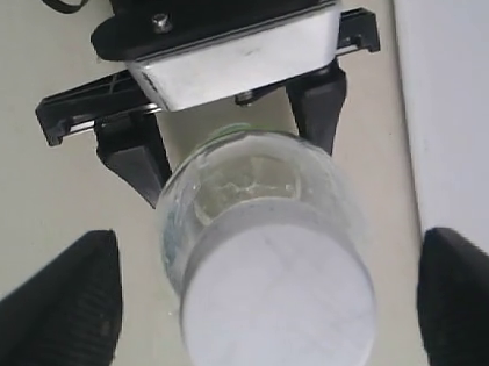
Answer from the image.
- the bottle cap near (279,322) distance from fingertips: 0.012 m
